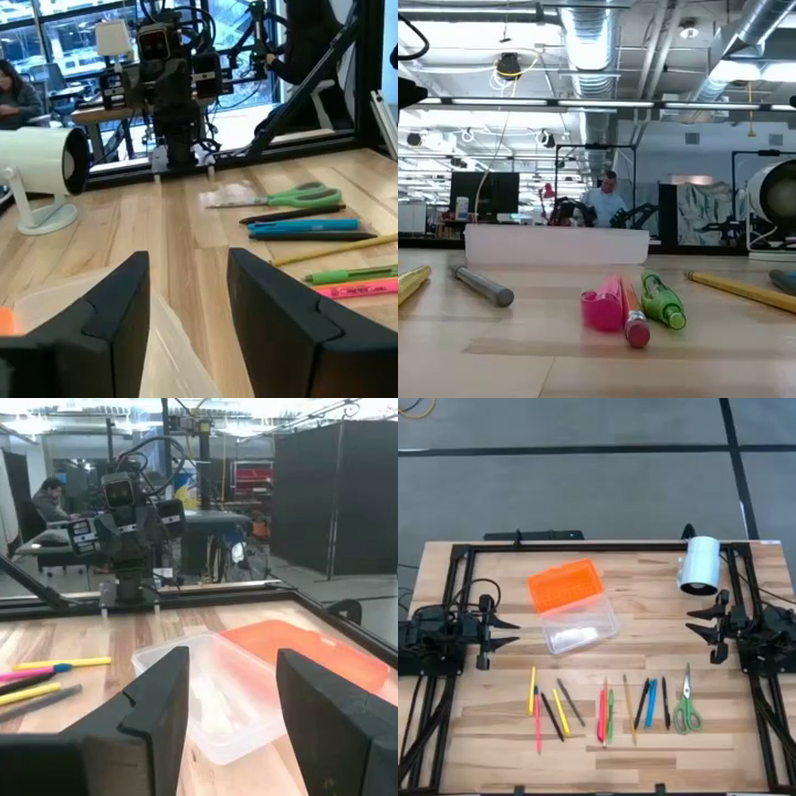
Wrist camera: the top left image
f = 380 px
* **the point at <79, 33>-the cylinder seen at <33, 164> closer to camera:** the cylinder seen at <33, 164>
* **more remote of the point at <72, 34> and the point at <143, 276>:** the point at <72, 34>
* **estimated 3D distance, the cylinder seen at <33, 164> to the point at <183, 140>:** 295mm
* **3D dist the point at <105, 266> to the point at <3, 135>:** 273mm
